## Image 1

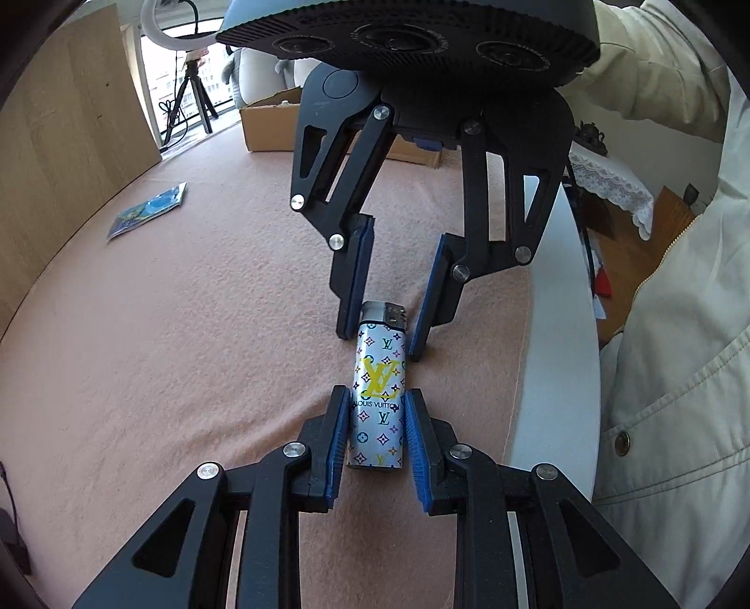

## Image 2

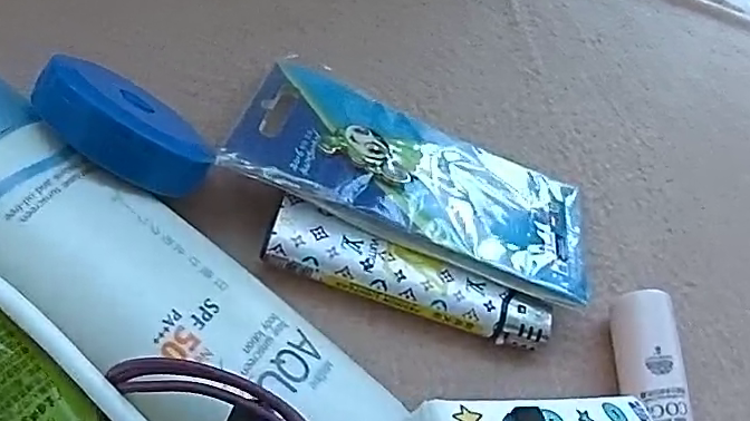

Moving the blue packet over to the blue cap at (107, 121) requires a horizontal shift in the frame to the left.
